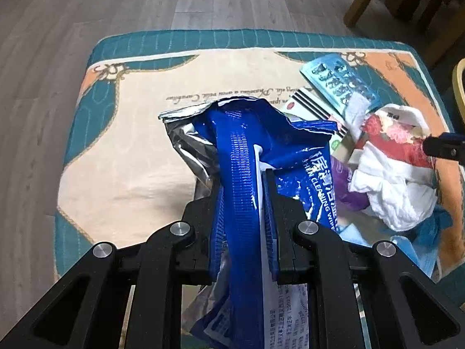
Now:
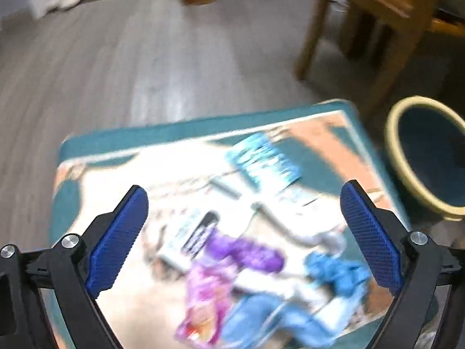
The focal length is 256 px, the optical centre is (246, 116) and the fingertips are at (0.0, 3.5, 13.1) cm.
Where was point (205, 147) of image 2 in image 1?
[278, 58]
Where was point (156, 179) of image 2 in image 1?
[218, 86]
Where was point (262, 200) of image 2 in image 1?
[347, 121]
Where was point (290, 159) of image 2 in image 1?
[368, 86]
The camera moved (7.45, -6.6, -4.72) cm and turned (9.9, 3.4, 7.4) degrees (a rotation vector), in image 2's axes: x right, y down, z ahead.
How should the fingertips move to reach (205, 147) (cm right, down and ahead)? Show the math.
Same point in image 1: (278, 58)
Lens distortion: small
With the camera's turn undone = (278, 58) rotated by (-9.9, -3.4, -7.4) degrees = (257, 101)
Shift in x = 257 − 205 = 52 px
Pixels from centre = 257 − 246 = 11 px
Depth = (focal length × move right − pixels from centre × move ahead) / shift = (256 × 7.45 − 11 × (-4.72)) / 52 = (1907.2 − (-51.92)) / 52 = 1959.12 / 52 = 37.7 cm
Right of the camera = (x − centre x) × depth / focal length = (205 − 246) × 37.7 / 256 = -6.0 cm
Down from the camera = (y − centre y) × depth / focal length = (147 − 116) × 37.7 / 256 = 4.6 cm
Offset = (right, down, depth) − fingertips = (-6.0, 4.6, 37.7) − (0.0, 3.5, 13.1) = (-6.0, 1.1, 24.6) cm
Is that point where the fingertips would close? no
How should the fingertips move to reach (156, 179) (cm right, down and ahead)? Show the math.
Same point in image 1: (218, 86)
Lens distortion: too large to triangulate
Depth by eye ≈ 33.3 cm
Right of the camera ≈ -12.5 cm
Down from the camera ≈ 8.7 cm
Offset = (right, down, depth) − fingertips = (-12.5, 8.7, 33.3) − (0.0, 3.5, 13.1) = (-12.5, 5.2, 20.2) cm
Is that point where the fingertips would close? no
